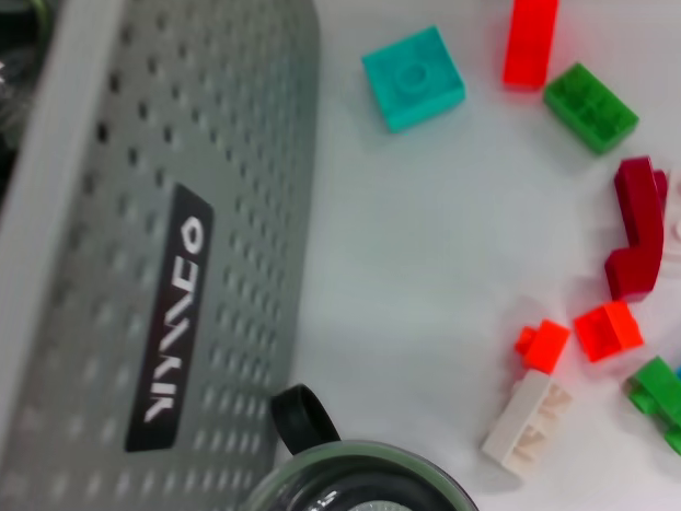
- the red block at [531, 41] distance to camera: 25.0 cm
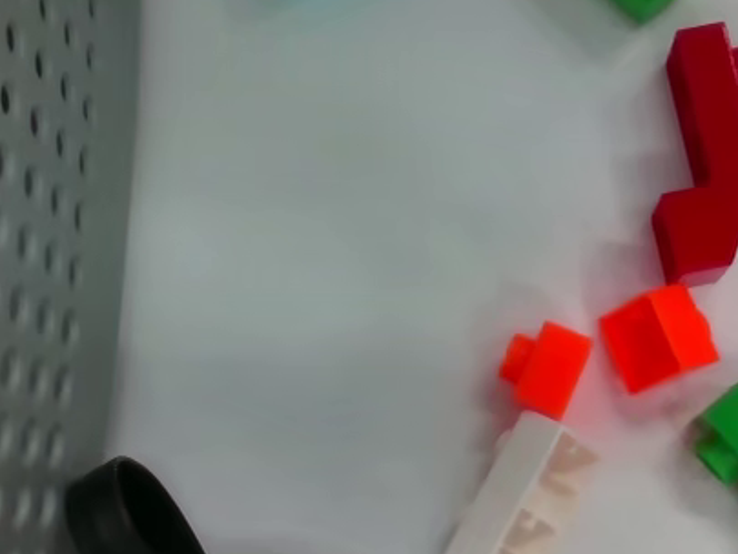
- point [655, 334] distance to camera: 20.5 cm
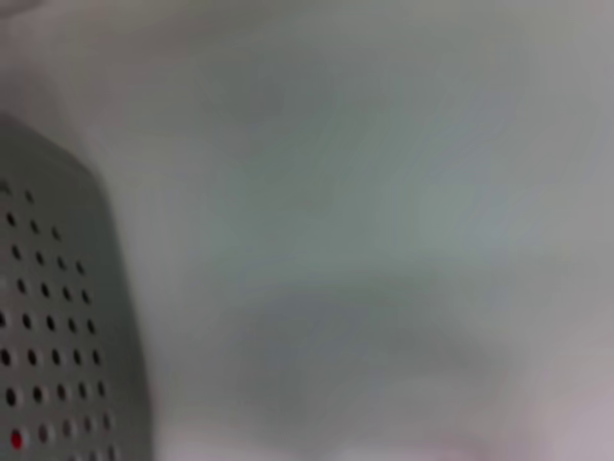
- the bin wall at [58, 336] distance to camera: 16.7 cm
